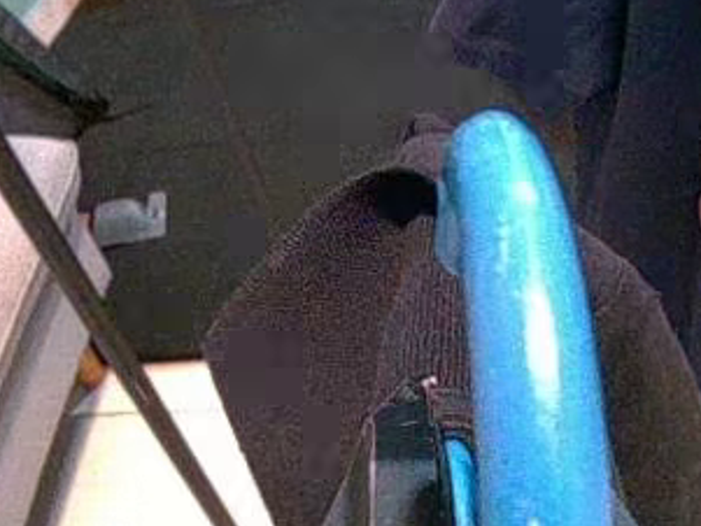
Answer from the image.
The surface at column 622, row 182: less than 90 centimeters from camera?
yes
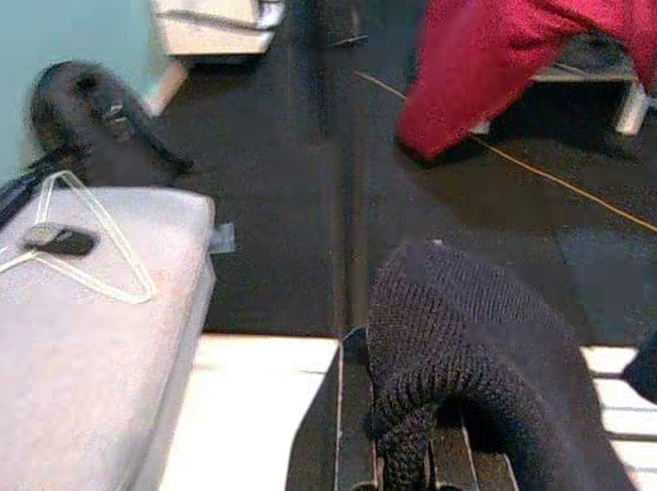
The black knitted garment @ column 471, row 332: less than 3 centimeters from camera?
no
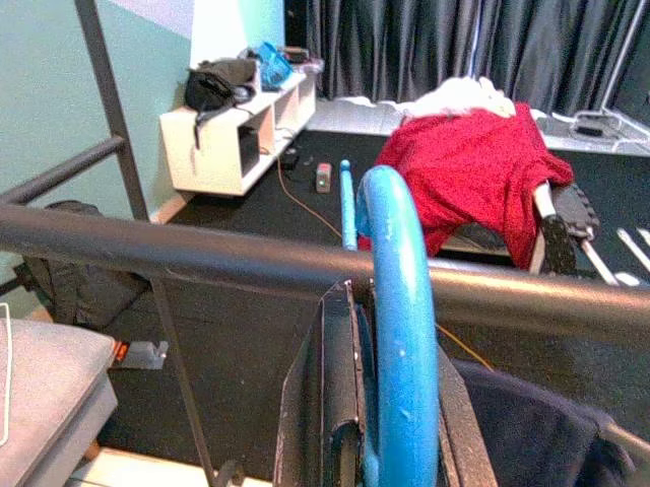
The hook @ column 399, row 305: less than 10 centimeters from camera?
yes
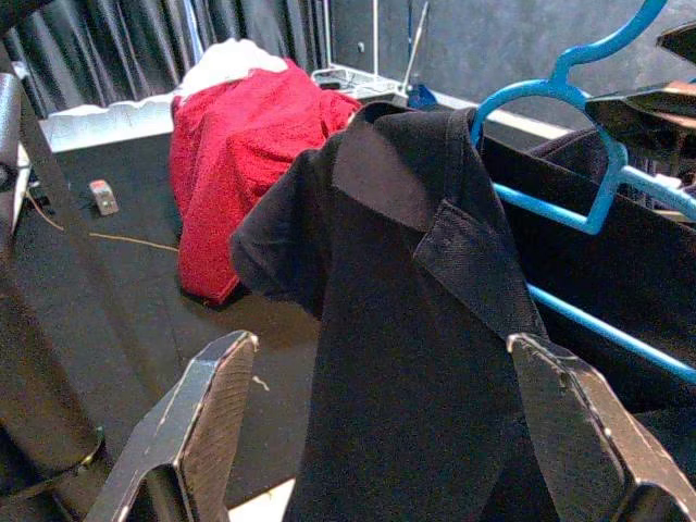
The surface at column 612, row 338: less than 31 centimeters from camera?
yes
